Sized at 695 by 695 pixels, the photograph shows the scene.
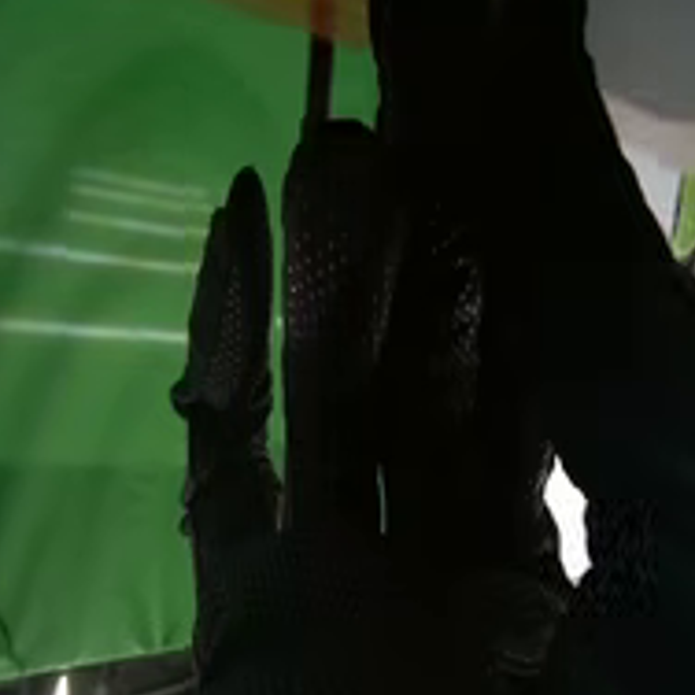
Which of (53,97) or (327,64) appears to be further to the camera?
(53,97)

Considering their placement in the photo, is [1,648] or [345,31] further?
[1,648]

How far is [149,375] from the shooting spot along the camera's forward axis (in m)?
1.206

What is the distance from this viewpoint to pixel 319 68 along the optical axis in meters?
0.358

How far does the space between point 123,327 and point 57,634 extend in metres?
0.550

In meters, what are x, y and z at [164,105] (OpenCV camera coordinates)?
(-0.476, -0.356, 1.092)

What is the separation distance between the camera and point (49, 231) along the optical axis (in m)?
1.058

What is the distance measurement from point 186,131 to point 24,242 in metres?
0.410

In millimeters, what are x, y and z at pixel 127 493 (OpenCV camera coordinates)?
(-637, 237, 1245)

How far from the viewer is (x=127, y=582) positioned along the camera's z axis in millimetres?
1292

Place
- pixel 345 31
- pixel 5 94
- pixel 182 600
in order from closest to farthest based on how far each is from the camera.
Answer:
pixel 345 31, pixel 5 94, pixel 182 600

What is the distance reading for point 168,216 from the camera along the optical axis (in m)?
1.146

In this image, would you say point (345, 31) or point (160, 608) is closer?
point (345, 31)

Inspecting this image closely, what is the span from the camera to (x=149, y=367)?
1.202 metres

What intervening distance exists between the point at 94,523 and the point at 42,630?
0.223 metres

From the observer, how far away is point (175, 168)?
1.129m

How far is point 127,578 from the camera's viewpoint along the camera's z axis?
128.9 cm

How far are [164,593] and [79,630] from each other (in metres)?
0.230

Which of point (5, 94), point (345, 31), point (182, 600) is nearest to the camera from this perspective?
point (345, 31)

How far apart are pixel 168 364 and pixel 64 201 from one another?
0.341 m

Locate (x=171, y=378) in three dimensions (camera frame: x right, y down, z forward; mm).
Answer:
(-504, 50, 1227)

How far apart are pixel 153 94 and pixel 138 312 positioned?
33.2cm

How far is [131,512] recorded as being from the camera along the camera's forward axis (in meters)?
1.257
